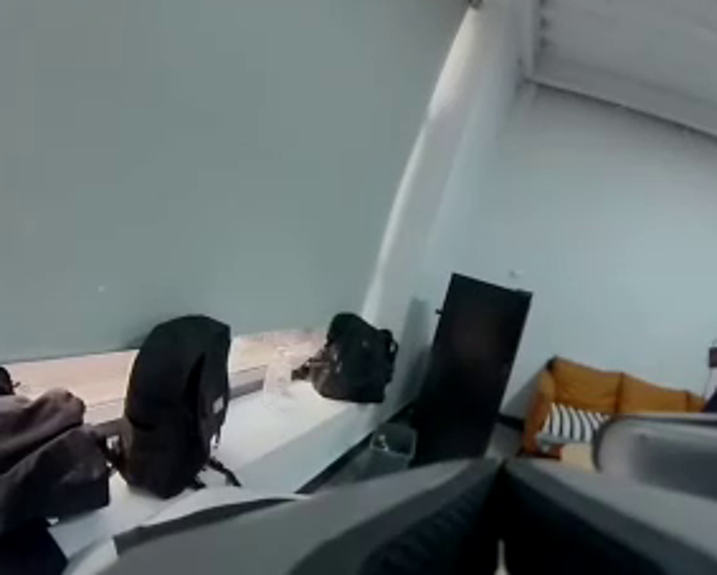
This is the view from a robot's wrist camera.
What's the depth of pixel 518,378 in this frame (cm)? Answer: Close to 262.0cm.
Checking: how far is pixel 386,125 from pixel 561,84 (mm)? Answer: Roughly 1890mm.
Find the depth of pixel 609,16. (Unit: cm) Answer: It's about 173.7cm away.
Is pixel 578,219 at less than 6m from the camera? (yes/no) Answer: yes
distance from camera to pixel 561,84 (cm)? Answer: Depth: 248.2cm.
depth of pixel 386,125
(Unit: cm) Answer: The camera is 161.6cm from pixel 386,125.
